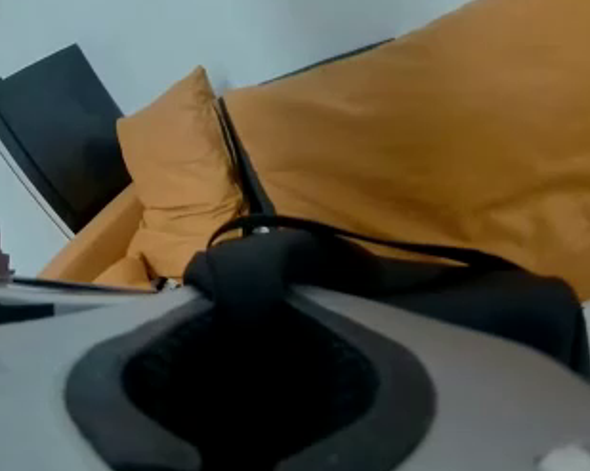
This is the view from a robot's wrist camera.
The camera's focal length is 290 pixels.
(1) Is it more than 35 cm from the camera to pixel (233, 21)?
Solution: yes
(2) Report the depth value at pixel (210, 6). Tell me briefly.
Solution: It's 42.6 cm away.
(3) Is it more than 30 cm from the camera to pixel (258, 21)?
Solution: yes
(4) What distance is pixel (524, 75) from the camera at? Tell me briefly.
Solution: Around 20.8 cm.
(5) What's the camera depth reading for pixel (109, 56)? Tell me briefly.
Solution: Depth: 65.2 cm.
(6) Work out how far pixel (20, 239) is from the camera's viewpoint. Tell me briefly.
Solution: Somewhere near 109.2 cm.
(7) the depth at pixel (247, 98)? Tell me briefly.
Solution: Roughly 40.0 cm from the viewpoint.
